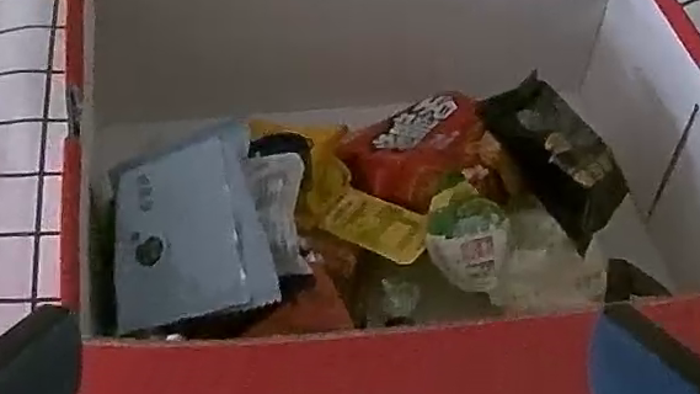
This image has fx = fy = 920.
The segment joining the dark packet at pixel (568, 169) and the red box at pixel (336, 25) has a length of 14.6 cm.
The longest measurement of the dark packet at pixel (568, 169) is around 7.4 cm.
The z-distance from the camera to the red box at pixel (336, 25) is 46.5 cm.
